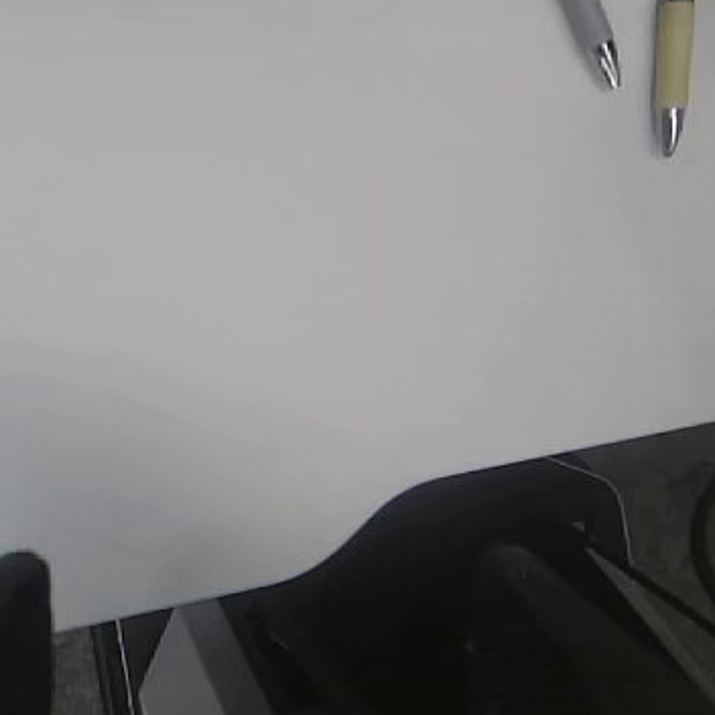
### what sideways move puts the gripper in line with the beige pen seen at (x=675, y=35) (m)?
That's 0.147 metres to the right.

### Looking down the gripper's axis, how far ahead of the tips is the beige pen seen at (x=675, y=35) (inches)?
10.7 inches ahead.

